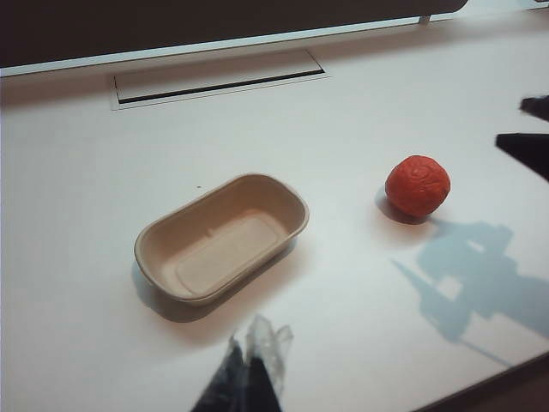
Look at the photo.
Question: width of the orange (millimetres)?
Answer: 74 mm, roughly.

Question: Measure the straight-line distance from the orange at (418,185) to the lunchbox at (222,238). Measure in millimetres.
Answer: 241 mm or so.

